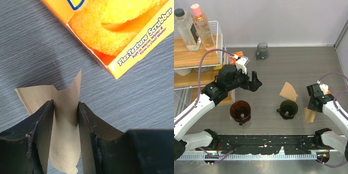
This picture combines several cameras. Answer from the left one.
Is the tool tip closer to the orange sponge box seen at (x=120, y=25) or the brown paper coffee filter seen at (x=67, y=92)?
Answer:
I'd say the brown paper coffee filter.
